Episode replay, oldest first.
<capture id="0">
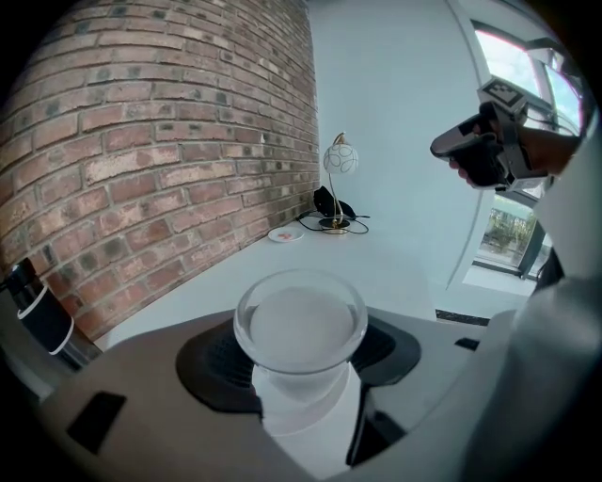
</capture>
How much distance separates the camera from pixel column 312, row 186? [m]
0.906

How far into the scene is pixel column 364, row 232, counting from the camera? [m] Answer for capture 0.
0.621

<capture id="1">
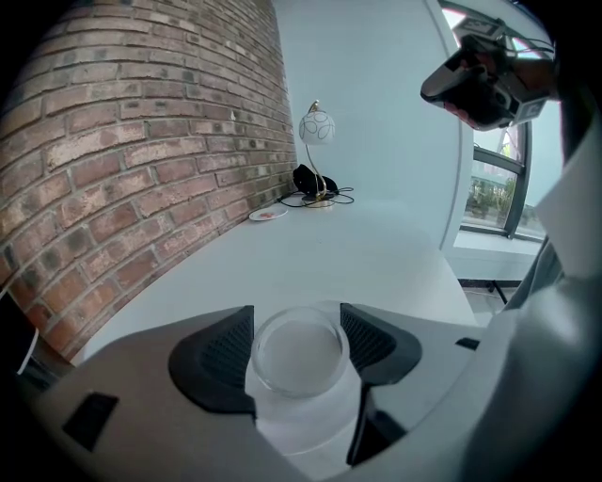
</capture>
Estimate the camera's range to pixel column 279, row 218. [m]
0.506

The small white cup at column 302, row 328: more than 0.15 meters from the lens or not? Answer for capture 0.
no

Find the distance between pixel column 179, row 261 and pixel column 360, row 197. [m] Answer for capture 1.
0.771

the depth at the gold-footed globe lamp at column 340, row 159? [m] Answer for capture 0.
0.442

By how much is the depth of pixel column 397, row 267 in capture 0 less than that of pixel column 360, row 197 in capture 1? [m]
0.284

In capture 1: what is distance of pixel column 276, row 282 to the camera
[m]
0.240

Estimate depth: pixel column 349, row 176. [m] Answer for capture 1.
0.827

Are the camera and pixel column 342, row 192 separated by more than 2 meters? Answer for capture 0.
no

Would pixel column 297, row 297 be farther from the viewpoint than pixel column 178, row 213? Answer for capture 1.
no

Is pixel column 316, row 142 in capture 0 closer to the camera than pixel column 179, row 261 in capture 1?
no

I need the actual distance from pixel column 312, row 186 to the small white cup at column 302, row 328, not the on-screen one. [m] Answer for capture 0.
0.925

